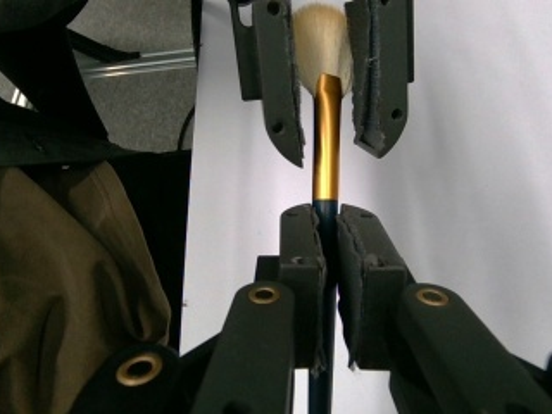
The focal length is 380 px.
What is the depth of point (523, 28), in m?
0.264
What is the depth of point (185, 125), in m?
1.050
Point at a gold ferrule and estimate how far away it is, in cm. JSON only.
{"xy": [326, 99], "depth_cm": 9.2}
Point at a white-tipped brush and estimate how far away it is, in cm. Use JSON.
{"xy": [319, 19], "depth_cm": 9.0}
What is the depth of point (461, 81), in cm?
25.0
